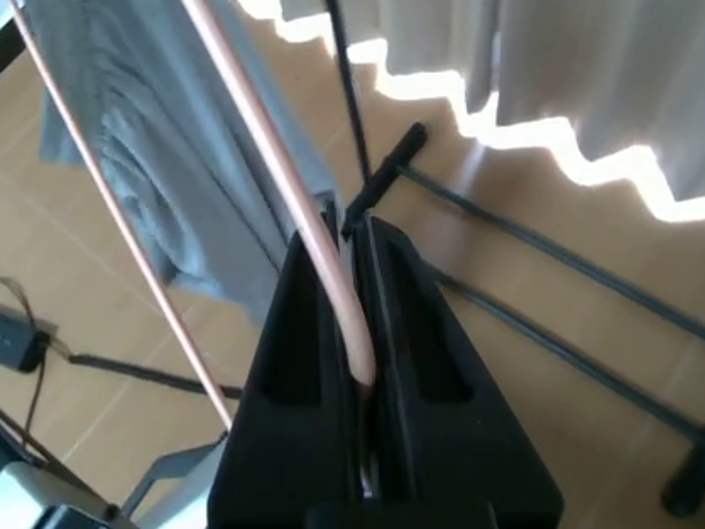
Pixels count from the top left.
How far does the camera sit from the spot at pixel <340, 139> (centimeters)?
127.4 cm or so.
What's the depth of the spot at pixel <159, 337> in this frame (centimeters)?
117.0 cm, roughly.
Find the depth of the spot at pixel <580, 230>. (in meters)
It's roughly 1.081 m from the lens.
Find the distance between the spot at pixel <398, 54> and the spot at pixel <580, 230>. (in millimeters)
Roughly 528 mm in a straight line.
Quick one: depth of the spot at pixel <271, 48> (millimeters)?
Depth: 1426 mm.
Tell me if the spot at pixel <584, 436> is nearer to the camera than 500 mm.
No
